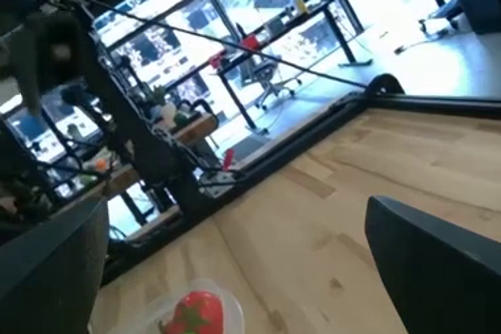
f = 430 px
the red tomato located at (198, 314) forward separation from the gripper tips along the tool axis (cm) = 22.7
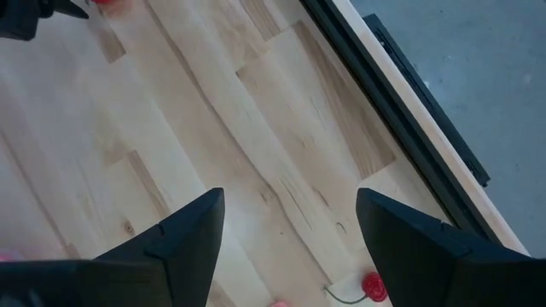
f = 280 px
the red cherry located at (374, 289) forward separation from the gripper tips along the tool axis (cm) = 10.4
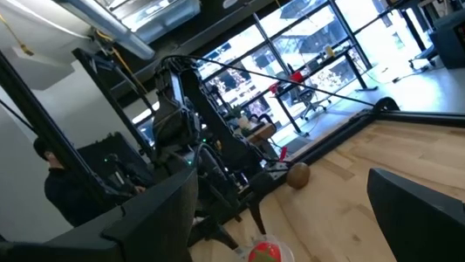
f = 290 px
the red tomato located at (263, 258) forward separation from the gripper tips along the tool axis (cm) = 22.2
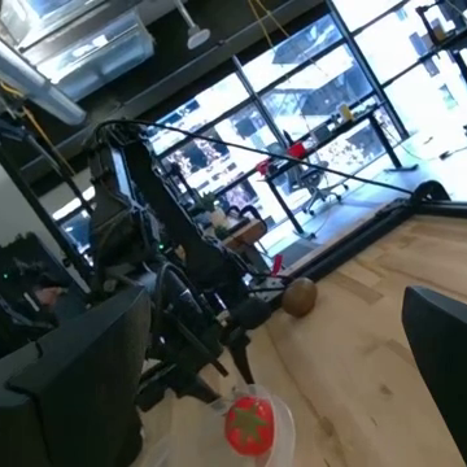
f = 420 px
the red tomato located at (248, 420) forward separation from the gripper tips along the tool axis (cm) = 22.2
